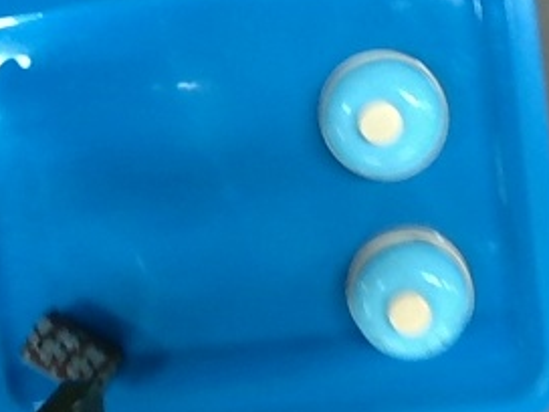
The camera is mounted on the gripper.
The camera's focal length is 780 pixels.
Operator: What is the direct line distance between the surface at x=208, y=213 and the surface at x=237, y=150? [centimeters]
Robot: Roughly 3.8 cm in a straight line.
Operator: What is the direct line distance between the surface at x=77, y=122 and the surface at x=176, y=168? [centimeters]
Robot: Roughly 5.9 cm in a straight line.
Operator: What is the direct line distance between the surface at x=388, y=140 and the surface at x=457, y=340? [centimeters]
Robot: Roughly 12.5 cm in a straight line.
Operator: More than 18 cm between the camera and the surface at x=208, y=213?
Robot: Yes.
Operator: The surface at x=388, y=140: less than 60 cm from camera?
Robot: Yes.
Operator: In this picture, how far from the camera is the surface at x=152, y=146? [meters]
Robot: 0.430 m or so.
